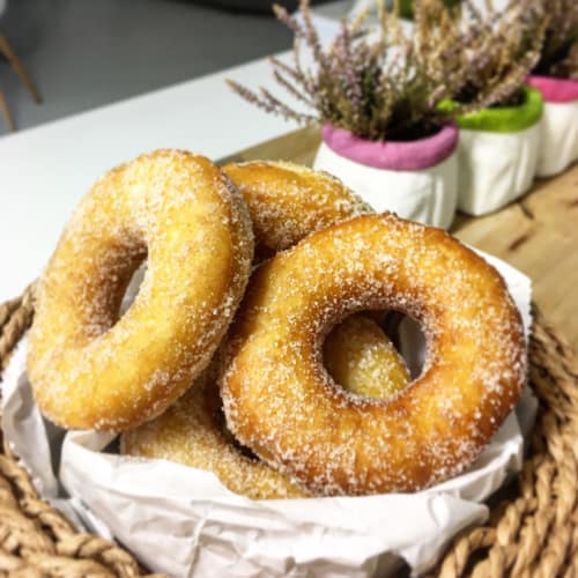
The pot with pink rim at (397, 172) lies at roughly 69.1 centimeters from the camera.
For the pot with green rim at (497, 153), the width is 10.6 centimeters.
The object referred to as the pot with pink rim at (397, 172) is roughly 9.9 centimeters long.
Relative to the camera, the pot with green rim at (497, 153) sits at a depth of 76.7 centimeters.
